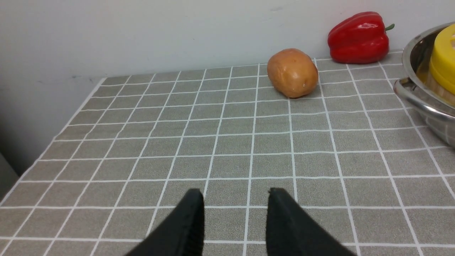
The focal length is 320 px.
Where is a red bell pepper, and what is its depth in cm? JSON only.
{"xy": [357, 39], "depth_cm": 47.8}
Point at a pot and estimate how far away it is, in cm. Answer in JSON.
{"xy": [436, 112], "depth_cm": 29.4}
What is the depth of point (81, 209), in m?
0.33
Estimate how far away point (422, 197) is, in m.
0.29
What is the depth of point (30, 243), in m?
0.30
